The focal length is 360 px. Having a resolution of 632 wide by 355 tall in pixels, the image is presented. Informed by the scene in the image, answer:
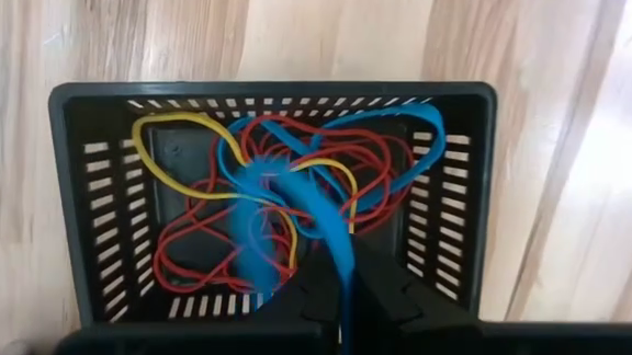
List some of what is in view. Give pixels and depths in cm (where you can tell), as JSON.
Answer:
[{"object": "black basket", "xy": [71, 208], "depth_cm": 11.8}, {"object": "blue rubber band", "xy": [335, 222]}]

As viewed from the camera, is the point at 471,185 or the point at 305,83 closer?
the point at 305,83

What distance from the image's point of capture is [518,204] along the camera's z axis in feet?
0.68

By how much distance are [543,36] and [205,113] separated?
0.18 meters

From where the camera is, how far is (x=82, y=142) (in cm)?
12.2

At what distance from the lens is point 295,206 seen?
6.75 inches

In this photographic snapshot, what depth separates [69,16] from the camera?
15.6 cm

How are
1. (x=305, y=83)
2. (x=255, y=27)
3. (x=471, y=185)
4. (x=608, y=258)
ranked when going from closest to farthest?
(x=305, y=83), (x=471, y=185), (x=255, y=27), (x=608, y=258)

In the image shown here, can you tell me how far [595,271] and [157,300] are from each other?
258 mm

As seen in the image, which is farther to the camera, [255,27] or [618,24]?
[618,24]

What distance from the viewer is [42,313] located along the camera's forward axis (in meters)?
0.17

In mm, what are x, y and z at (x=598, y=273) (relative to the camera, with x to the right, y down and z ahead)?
(179, 61, 224)

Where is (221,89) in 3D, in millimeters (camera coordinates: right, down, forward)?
(-32, -29, 119)

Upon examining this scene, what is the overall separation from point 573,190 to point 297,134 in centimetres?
16.9

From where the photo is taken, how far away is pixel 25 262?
0.553 feet

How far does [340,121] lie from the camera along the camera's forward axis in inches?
6.35

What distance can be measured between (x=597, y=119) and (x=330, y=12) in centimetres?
16.4

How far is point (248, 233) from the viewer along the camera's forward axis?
0.587ft
